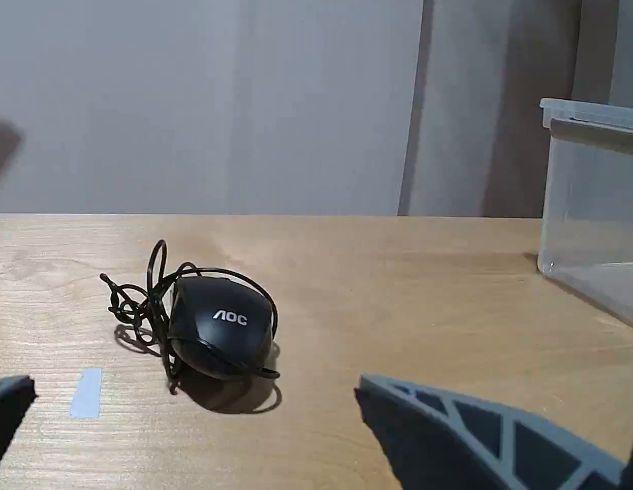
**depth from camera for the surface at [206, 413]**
Its depth is about 9.1 in.

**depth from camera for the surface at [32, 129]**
Its depth is about 52.5 in.

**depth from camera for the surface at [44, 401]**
Its depth is about 8.6 in.

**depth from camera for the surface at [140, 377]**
Its depth is about 10.0 in.

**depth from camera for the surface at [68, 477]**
Its depth is about 7.0 in.

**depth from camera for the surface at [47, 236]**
Its depth is about 17.5 in.

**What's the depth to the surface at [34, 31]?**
49.6 in from the camera.

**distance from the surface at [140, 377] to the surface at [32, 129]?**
It's about 54.3 in.

